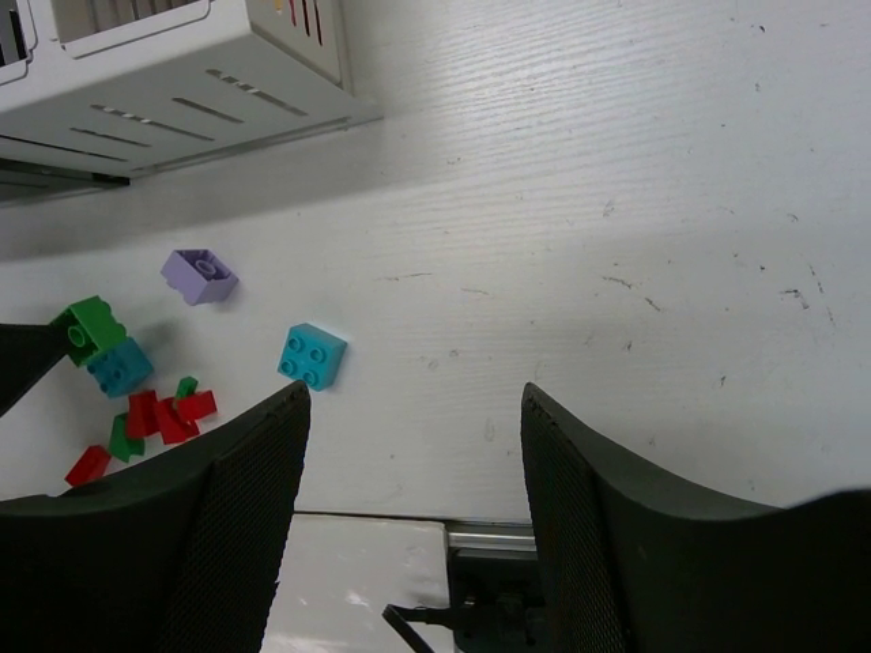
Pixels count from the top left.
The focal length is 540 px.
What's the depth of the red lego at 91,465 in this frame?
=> 16.0in.
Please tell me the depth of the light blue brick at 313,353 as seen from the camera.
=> 13.0in.
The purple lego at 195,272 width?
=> 1.7in.
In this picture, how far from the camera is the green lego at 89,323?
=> 12.2in.
